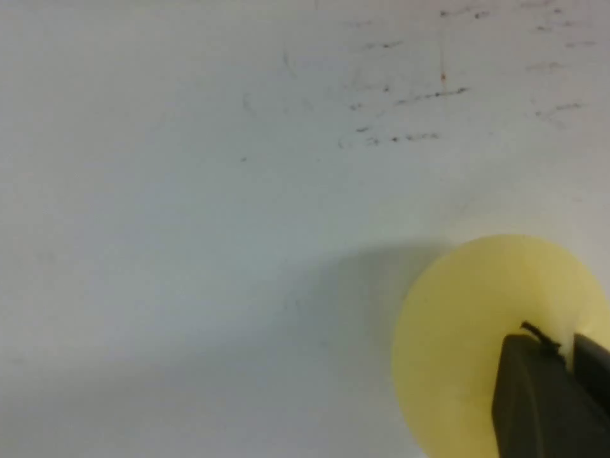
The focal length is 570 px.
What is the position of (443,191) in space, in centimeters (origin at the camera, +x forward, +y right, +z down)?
(14.7, 3.6, -1.0)

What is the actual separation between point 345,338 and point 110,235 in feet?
0.225

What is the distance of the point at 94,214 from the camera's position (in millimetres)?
154

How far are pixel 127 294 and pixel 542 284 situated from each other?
105mm

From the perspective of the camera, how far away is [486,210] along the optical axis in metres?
0.147

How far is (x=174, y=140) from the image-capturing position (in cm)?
15.0

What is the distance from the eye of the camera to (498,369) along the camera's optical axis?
115 millimetres

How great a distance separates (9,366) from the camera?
0.531 feet

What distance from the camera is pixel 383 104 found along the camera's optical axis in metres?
0.145

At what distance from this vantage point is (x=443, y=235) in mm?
149

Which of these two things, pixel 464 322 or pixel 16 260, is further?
pixel 16 260

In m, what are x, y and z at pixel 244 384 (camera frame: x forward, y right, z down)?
(0.158, -0.017, 0.043)

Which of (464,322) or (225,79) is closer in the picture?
(464,322)

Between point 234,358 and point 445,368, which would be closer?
point 445,368

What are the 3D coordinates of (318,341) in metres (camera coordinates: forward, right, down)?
(0.155, 0.004, 0.030)

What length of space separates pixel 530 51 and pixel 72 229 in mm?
126

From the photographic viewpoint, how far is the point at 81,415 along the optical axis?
16.3 cm

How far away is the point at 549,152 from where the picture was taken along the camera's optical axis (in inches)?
5.67

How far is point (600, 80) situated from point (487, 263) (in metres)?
0.056

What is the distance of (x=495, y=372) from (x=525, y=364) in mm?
18

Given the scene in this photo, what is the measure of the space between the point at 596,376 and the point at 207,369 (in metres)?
0.099
